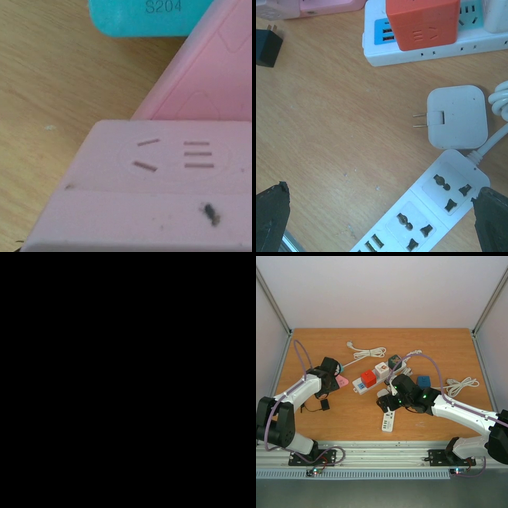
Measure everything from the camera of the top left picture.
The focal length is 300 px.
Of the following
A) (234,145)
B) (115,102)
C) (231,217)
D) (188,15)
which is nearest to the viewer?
(231,217)

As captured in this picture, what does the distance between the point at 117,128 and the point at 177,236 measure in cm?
5.2

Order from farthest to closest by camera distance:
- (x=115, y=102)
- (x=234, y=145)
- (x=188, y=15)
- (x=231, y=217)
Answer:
1. (x=115, y=102)
2. (x=188, y=15)
3. (x=234, y=145)
4. (x=231, y=217)

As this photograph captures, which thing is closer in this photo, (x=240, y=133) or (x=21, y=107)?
(x=240, y=133)

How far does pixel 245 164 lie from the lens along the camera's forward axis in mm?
77

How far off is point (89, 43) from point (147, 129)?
78mm

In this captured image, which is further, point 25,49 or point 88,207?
point 25,49

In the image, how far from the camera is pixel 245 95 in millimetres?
99

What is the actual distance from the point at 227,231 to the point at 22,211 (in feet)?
0.435

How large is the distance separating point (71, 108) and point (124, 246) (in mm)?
112

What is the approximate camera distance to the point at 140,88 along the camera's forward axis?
0.155m

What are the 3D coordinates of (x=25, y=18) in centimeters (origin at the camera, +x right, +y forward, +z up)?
(-5.1, 16.6, 5.5)

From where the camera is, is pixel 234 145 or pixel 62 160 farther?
pixel 62 160

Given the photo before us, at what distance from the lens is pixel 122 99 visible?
15.7cm

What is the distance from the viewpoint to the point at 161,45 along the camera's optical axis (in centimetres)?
15.4

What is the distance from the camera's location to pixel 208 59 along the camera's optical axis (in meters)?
0.099

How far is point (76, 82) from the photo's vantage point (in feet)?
0.528

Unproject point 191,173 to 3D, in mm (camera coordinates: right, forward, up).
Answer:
(17, 75, -12)

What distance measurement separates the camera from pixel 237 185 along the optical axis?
2.74 inches

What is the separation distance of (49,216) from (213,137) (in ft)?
0.174

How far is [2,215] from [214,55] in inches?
5.38

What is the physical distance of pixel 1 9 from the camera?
0.168 meters

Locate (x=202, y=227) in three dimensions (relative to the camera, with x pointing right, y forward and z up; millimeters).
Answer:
(16, 59, -21)
